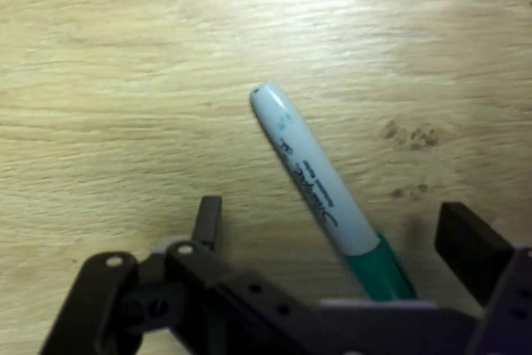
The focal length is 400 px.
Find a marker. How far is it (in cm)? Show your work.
Pixel: (361, 245)
Edges: (254, 90), (398, 299)
Size in the image = sqrt((398 - 254)^2 + (299 - 90)^2) = 254 px
True size ≈ 12.0 cm
Depth = focal length * true size / size in the image = 400 * 12.0 / 254 = 18.9 cm
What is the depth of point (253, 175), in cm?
19.6
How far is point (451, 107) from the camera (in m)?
0.180
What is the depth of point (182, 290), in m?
0.111
